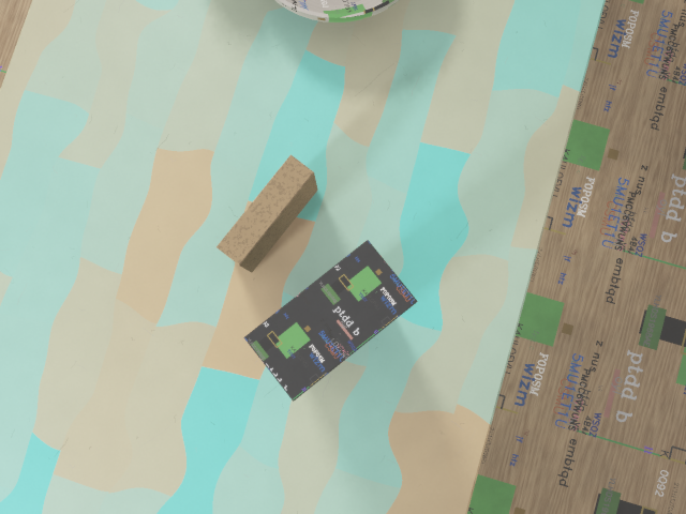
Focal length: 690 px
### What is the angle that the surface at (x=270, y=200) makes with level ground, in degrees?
0 deg

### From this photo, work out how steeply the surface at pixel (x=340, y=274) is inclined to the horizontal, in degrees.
0 deg

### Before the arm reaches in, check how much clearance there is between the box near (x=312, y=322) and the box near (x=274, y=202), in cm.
6.1 cm

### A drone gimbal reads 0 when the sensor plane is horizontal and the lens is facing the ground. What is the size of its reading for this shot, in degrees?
6 deg

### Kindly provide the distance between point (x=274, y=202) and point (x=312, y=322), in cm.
18.7 cm

